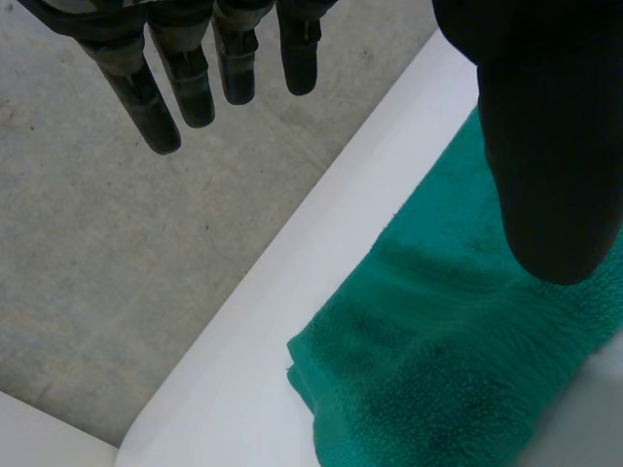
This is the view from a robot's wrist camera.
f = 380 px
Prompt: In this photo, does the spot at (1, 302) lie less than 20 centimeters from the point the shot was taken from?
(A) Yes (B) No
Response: (B) No

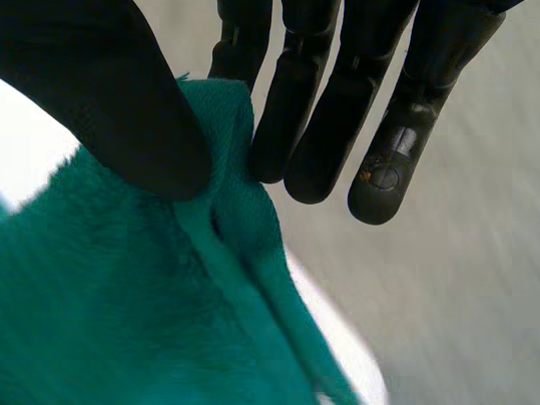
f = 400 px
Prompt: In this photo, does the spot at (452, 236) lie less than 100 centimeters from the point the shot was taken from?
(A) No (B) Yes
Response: (B) Yes

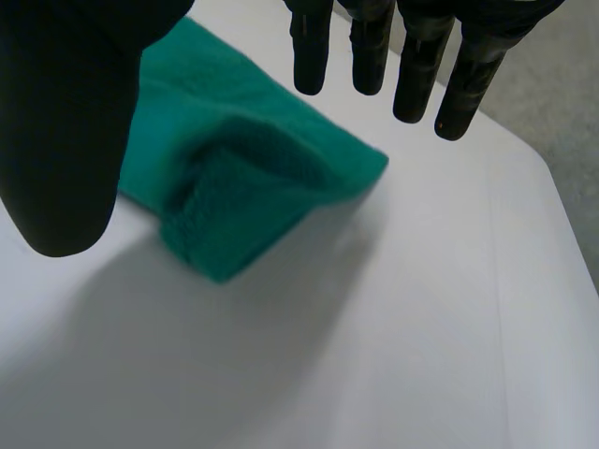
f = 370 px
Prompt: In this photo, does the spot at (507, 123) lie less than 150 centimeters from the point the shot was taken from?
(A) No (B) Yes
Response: (B) Yes

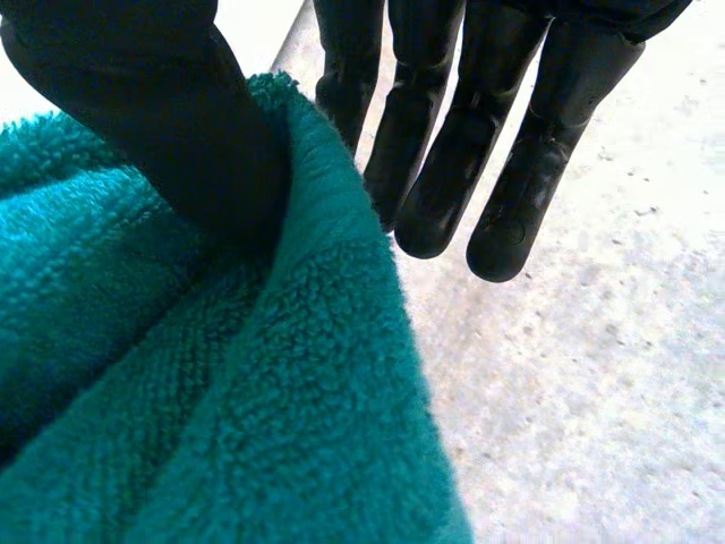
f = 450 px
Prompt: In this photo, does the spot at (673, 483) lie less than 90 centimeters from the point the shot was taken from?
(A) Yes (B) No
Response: (A) Yes

